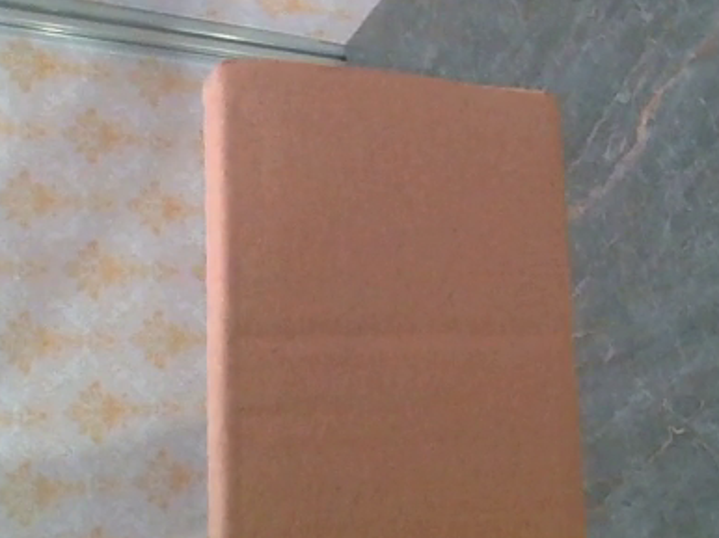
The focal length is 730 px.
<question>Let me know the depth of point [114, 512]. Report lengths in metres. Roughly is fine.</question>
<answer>0.72</answer>
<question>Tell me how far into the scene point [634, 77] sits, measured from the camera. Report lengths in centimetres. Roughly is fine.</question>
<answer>44</answer>
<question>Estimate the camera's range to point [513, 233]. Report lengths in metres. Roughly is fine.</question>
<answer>0.08</answer>
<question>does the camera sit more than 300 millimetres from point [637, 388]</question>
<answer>yes</answer>
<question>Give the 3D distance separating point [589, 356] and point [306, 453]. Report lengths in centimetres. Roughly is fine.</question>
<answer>43</answer>
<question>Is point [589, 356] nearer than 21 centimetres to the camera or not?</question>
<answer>no</answer>
